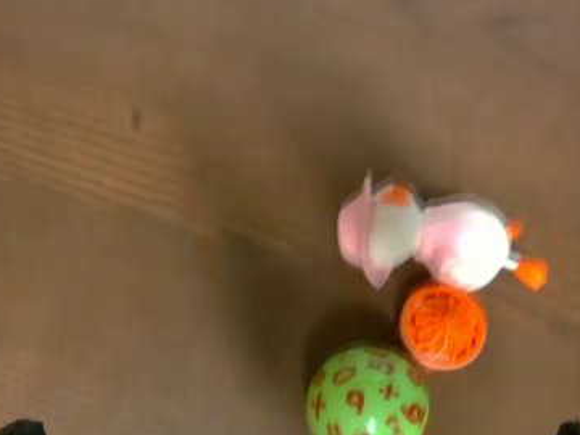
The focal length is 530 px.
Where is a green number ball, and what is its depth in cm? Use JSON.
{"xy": [368, 410], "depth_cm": 25.4}
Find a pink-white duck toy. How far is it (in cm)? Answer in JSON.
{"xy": [453, 232], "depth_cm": 31.0}
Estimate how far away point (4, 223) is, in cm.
34.8
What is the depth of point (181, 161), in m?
0.371
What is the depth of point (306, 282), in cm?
34.4
